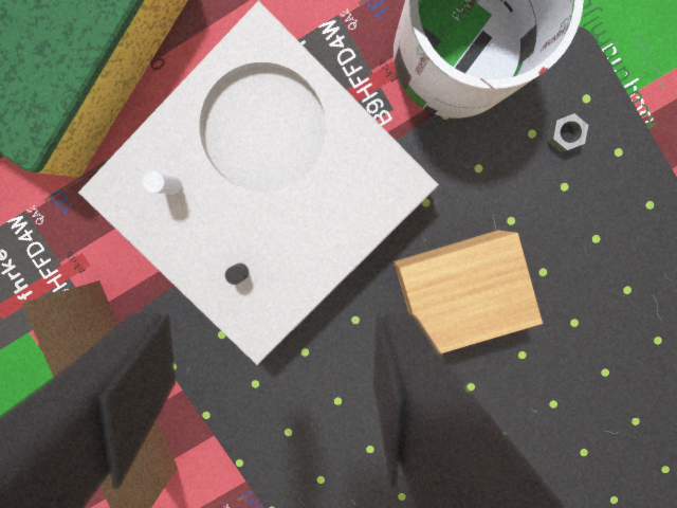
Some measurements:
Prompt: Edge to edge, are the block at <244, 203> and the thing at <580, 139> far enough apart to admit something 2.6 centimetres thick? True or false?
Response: true

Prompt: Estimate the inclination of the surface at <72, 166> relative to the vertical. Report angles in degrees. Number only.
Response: 0

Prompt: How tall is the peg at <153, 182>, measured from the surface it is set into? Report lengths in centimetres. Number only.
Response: 1.9

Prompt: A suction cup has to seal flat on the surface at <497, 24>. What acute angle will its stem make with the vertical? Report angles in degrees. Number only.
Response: 0

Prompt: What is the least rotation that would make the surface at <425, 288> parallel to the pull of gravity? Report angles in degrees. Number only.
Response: 90

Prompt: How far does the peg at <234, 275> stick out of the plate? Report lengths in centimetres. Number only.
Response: 1.0

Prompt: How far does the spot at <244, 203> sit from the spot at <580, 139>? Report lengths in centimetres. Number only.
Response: 13.6

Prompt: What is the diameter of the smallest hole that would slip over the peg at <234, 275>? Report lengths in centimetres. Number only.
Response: 0.7

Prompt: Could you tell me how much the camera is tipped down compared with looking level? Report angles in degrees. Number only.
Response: 85

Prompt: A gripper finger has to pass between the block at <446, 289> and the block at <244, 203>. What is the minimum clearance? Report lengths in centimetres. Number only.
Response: 1.2

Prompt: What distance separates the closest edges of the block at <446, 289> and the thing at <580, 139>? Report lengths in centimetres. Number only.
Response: 4.1

